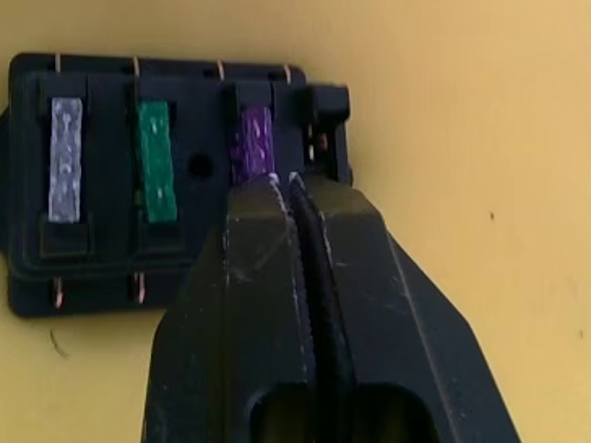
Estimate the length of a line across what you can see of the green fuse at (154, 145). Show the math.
Real size ≈ 2.4 cm
Endpoints: (151, 100), (161, 222)
Size in pixels = sqrt((161 - 151)^2 + (222 - 100)^2) = 122 px
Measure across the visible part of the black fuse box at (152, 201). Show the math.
Real size ≈ 5.1 cm
Endpoints: (152, 60), (152, 305)
Size in pixels = 305 - 60 = 245 px
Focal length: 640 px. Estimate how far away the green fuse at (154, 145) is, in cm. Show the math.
Distance from the camera = focal length * real size / size in pixels = 640 * 2.4 / 122 = 12.6 cm
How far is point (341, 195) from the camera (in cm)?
8.2
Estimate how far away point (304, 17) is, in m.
0.150
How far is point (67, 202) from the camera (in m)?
0.116
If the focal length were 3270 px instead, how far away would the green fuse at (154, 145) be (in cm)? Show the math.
Distance from the camera = focal length * real size / size in pixels = 3270 * 2.4 / 122 = 64.3 cm
